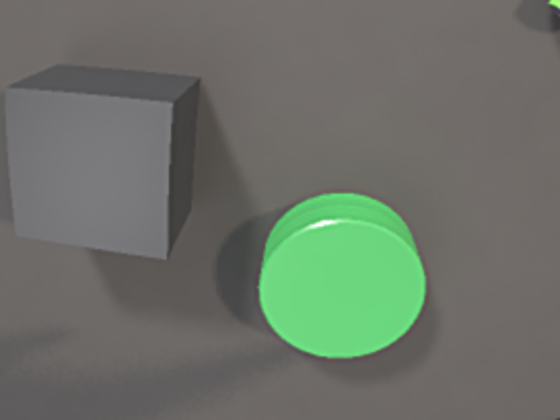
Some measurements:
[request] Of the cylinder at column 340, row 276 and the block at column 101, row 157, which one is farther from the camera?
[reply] cylinder
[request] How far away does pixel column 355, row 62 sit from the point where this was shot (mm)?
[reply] 151
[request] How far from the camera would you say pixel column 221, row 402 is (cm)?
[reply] 21.3
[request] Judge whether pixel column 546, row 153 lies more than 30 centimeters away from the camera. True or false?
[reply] false
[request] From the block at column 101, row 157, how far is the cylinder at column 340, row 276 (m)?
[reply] 0.078
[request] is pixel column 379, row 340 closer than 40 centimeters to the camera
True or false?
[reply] true
